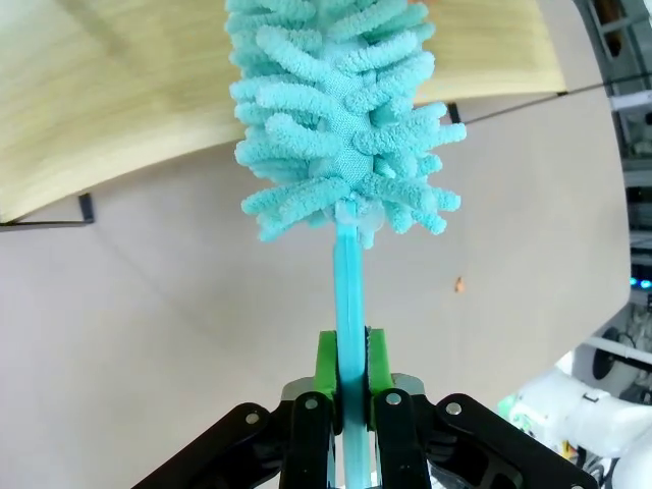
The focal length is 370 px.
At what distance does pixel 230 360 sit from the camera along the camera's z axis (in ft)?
1.13

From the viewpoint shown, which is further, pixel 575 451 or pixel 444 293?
pixel 575 451

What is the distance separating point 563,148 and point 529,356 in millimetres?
315

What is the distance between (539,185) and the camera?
1.469 feet

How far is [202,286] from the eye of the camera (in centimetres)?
32.9

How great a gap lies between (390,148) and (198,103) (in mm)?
112

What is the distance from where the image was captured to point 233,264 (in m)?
0.34

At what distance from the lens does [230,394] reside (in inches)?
13.65

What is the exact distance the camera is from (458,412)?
0.307 ft

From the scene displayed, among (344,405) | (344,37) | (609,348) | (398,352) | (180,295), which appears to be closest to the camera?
(344,37)

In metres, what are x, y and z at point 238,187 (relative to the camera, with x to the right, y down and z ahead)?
(-0.081, -0.057, 0.330)

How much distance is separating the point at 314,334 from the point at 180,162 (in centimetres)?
21.1

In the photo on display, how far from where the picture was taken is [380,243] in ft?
1.25

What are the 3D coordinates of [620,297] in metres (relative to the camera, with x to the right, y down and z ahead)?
(0.576, 0.094, 0.558)

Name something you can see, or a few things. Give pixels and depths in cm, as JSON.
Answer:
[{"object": "fluffy turquoise duster", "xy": [341, 122], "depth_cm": 9.8}]

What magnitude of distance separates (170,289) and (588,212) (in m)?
0.60

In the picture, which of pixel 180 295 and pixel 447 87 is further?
pixel 180 295

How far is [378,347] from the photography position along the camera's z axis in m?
0.13
